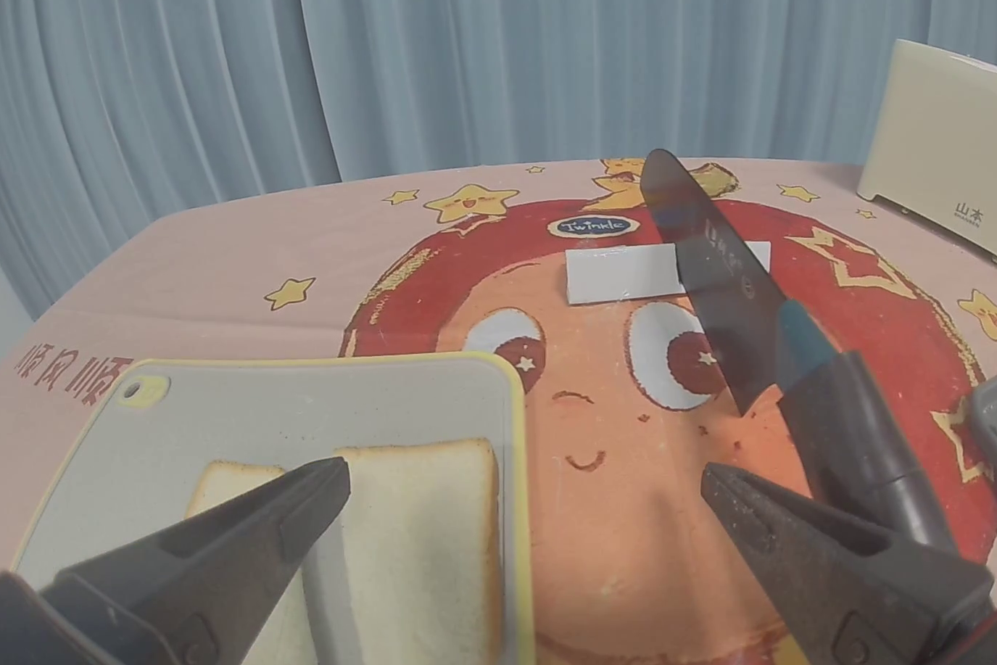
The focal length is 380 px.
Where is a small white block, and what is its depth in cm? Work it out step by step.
Location: (637, 272)
Opposite edges: (621, 247), (626, 300)
Apparent size = sqrt((626 - 621)^2 + (300 - 247)^2) = 53 px
True size ≈ 2.8 cm
Distance = focal length * true size / apparent size = 380 * 2.8 / 53 = 20.1 cm
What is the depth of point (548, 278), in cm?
22.0
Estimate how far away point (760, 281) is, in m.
0.109
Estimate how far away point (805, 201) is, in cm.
29.3
